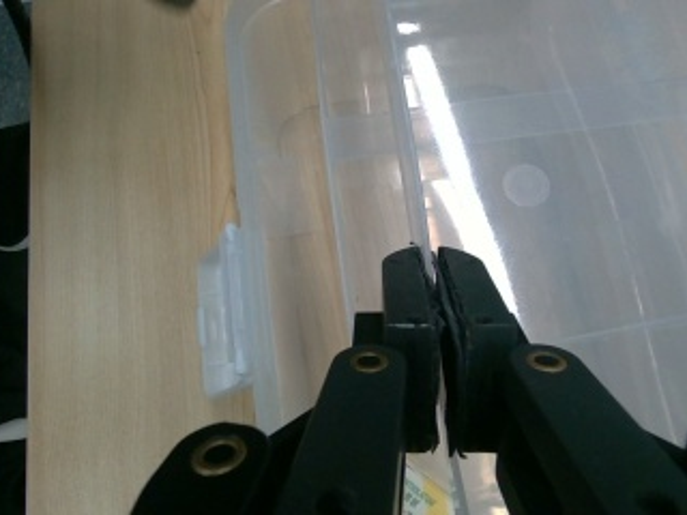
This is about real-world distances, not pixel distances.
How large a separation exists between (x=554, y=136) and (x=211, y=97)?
241mm

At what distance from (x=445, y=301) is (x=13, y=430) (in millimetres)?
371

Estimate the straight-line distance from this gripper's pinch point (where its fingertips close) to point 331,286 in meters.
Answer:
0.18

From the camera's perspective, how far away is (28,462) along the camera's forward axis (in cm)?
27.0

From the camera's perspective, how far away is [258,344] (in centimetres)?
19.1

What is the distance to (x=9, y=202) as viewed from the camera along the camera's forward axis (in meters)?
0.43

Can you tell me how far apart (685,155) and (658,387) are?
105 mm

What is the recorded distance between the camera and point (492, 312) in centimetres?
7.9

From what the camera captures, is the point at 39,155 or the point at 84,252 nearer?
the point at 84,252

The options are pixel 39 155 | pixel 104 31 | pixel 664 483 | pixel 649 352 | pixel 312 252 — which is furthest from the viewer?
pixel 104 31

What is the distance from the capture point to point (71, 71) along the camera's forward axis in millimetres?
353

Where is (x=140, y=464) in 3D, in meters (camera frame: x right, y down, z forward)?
(-0.110, 0.114, 0.266)

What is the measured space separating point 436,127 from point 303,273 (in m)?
0.13

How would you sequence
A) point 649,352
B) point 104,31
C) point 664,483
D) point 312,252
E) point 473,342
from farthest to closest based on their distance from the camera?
point 104,31 → point 312,252 → point 649,352 → point 473,342 → point 664,483

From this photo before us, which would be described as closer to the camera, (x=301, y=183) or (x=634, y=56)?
(x=634, y=56)

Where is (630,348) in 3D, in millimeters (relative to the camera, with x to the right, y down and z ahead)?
(122, 39, 187)

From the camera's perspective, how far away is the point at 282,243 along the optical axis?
300 millimetres

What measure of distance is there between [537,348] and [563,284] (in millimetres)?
135

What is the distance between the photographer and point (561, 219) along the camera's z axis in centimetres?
19.5

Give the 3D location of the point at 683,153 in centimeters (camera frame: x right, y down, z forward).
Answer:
(15.5, -4.7, 19.7)

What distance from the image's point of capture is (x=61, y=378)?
283mm

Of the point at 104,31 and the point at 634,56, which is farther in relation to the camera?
the point at 104,31

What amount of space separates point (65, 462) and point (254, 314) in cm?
16.7

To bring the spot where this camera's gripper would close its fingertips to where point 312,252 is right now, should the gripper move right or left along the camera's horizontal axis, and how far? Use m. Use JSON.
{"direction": "left", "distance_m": 0.038}

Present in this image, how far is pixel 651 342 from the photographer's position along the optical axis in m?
0.19

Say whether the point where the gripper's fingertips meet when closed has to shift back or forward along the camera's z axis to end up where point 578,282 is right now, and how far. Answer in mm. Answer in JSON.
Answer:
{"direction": "forward", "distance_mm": 80}

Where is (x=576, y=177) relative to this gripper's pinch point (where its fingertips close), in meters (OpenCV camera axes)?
(0.083, -0.042, 0.086)
